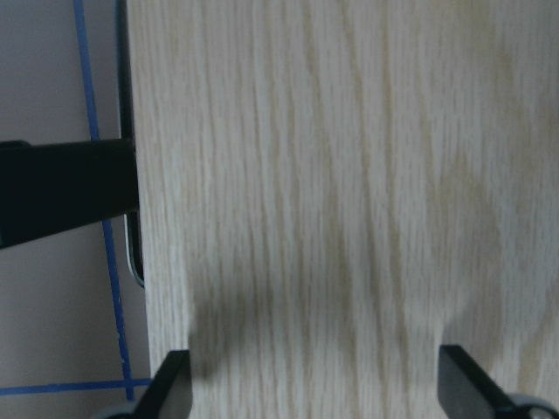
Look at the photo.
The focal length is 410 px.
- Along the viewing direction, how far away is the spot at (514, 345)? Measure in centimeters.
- 15.2 cm
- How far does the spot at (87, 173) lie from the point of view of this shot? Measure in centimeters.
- 19.3 cm
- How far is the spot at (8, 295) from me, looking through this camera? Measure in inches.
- 19.1 in
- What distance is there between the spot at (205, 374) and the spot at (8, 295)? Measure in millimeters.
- 442 mm
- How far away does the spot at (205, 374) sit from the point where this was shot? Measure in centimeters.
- 15.9 cm
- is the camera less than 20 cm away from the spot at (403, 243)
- yes
